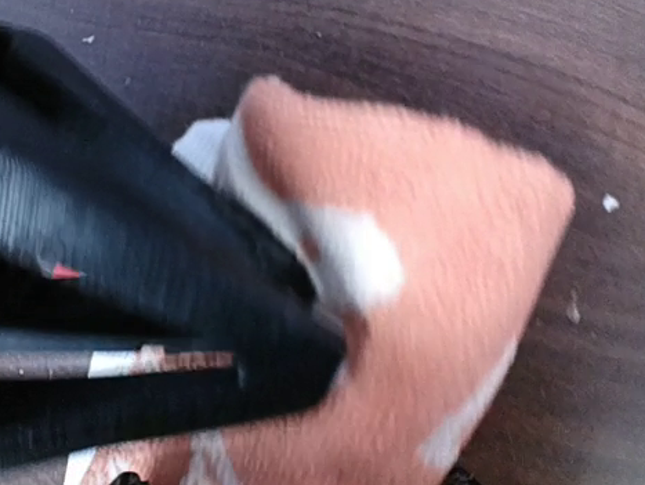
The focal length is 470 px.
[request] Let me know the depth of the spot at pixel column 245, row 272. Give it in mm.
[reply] approximately 59 millimeters
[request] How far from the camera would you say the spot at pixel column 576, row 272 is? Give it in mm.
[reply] approximately 95 millimeters
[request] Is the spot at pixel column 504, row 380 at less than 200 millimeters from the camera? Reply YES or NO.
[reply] YES
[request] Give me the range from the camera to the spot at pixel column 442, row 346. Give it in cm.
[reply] approximately 6.7 centimeters
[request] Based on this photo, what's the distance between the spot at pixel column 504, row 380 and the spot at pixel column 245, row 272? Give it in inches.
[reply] approximately 2.9 inches
